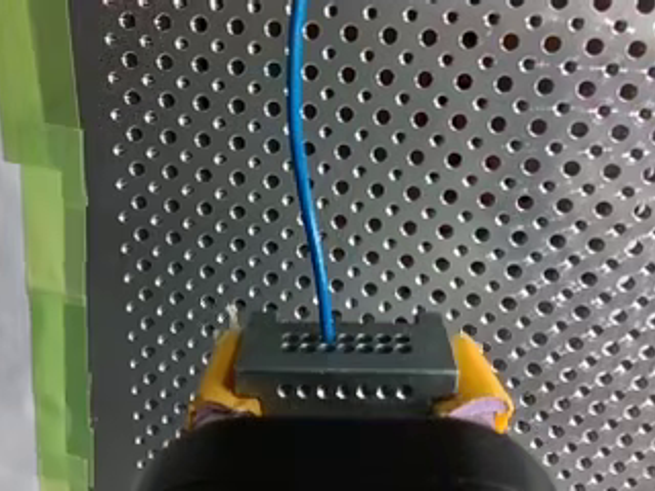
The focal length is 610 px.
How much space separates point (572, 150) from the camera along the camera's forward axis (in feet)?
1.05

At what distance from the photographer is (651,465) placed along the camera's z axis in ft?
1.22

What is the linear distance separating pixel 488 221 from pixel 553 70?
0.08 metres

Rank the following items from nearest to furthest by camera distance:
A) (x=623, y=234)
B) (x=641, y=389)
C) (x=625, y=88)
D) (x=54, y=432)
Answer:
(x=625, y=88)
(x=623, y=234)
(x=641, y=389)
(x=54, y=432)

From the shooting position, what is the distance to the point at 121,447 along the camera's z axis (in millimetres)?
433

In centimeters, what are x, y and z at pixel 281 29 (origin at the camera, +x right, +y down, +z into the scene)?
(-2.4, -11.3, 32.7)

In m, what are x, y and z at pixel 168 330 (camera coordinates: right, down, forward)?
(-0.102, 0.054, 0.395)

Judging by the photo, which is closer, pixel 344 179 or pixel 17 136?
pixel 344 179

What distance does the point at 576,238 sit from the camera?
33.4cm

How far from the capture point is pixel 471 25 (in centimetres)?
30.9

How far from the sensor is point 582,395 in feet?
1.20

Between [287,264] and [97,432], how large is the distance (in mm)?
192

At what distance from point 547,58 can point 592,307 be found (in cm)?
13.9

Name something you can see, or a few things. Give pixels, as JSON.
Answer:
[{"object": "cable", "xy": [303, 154]}, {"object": "connector", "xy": [342, 354]}]

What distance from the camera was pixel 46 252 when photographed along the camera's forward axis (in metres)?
0.39

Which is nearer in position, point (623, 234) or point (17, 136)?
point (623, 234)

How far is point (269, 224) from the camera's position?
1.182 ft

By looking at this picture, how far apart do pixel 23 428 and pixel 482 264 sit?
1.120 feet
